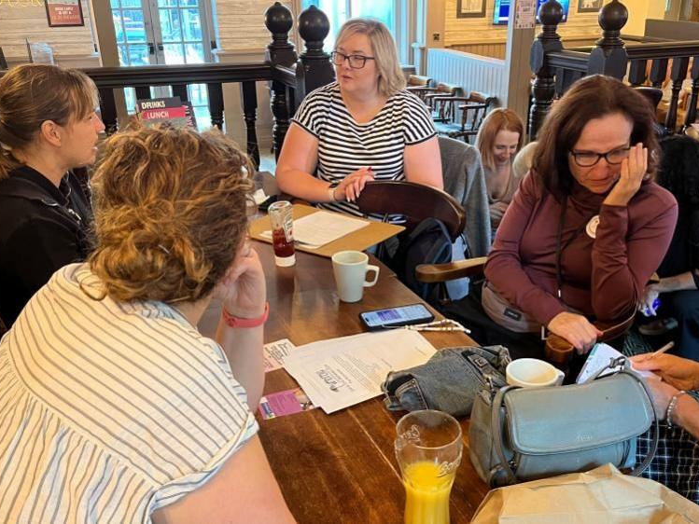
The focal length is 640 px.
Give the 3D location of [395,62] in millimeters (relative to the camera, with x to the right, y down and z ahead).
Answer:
(168, -729, 2351)

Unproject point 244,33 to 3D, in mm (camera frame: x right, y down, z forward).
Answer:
(-1119, -2445, 6970)

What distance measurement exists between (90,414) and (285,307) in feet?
2.61

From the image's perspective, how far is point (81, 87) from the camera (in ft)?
6.16

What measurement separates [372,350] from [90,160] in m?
1.10

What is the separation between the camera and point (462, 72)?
6631mm

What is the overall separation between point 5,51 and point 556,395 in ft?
23.6

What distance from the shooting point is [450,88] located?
21.3 feet

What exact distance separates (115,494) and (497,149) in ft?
9.18

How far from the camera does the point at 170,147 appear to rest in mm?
874

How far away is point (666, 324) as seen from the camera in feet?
8.04

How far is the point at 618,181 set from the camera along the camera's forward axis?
5.62 ft

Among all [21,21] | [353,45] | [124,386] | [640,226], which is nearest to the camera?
[124,386]

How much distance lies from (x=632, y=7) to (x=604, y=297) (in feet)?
24.9

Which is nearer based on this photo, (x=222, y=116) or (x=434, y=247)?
(x=434, y=247)

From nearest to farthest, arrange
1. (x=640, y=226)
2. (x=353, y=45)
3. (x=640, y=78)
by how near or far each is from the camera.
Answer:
(x=640, y=226)
(x=353, y=45)
(x=640, y=78)

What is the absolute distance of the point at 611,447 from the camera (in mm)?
940

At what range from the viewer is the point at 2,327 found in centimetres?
155

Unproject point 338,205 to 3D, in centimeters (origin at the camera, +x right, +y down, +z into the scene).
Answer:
(-4, -20, 234)

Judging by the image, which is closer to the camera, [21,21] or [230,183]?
[230,183]

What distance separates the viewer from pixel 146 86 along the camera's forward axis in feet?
9.38

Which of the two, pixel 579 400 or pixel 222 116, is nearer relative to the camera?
pixel 579 400

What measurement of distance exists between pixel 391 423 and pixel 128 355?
483 millimetres
